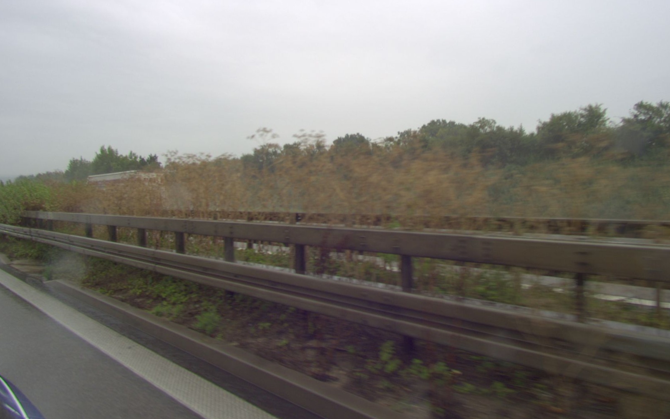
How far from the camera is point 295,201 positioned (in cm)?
507

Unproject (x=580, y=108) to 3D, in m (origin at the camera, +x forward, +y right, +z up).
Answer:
(26.50, 16.03, 6.40)

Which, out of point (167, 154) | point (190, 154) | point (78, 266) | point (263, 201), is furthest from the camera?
point (78, 266)

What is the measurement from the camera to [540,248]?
8.51 feet

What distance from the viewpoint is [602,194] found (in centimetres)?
267

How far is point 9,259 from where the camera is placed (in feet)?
34.8

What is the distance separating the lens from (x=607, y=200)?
2612 millimetres

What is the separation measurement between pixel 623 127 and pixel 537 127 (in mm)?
5672

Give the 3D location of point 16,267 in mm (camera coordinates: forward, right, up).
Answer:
(9911, -7379, -1300)

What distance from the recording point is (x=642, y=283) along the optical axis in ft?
7.05

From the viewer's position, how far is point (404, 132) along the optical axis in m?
5.19

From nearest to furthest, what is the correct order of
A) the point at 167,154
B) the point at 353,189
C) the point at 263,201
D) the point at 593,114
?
1. the point at 353,189
2. the point at 263,201
3. the point at 167,154
4. the point at 593,114

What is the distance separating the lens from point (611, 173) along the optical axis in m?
2.64

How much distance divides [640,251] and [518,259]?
2.13 ft

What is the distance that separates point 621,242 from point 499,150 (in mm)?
28491

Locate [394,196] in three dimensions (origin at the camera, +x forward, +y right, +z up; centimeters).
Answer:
(478, 69, 14)

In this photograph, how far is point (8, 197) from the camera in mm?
12889

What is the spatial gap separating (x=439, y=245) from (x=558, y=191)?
1053 mm

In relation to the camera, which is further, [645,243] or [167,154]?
[167,154]

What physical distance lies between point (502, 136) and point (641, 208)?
1109 inches

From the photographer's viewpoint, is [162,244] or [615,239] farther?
[162,244]

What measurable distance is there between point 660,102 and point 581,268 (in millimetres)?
27276

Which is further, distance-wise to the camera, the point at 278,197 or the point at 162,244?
the point at 162,244
